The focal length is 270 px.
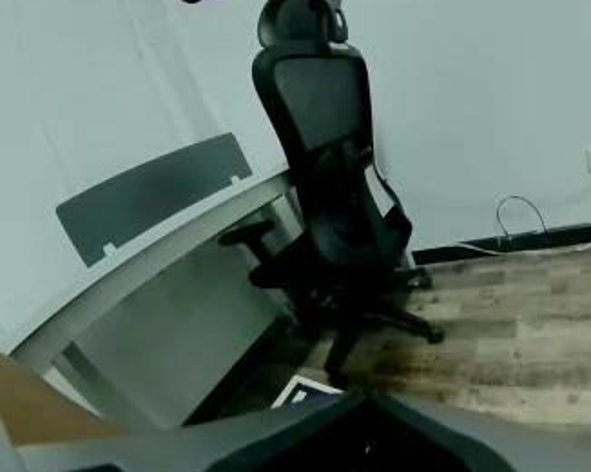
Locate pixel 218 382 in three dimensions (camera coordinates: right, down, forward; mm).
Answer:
(-366, 630, 1142)

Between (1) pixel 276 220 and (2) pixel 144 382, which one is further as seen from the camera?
(1) pixel 276 220

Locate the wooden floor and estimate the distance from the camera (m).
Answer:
(523, 345), 0.591 m

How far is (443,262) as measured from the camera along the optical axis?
1213 mm

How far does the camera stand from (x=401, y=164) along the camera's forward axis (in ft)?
3.62

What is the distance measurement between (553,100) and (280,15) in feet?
3.03

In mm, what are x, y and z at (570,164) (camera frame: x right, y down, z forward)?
(988, -303, 680)

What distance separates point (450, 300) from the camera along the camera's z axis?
3.139ft

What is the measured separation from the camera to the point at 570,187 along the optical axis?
2.327 ft

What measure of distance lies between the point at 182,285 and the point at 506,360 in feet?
3.99

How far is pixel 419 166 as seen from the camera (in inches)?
41.78

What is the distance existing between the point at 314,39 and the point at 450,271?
1074mm

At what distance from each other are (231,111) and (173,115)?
0.28 m

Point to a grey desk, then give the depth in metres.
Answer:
[158, 255], 0.495 metres

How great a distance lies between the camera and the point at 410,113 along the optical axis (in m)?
0.98

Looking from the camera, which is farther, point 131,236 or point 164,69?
point 164,69

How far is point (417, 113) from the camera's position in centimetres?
95.9

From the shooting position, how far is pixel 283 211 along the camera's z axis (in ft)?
4.75

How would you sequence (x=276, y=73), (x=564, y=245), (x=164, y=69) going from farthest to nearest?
1. (x=164, y=69)
2. (x=564, y=245)
3. (x=276, y=73)
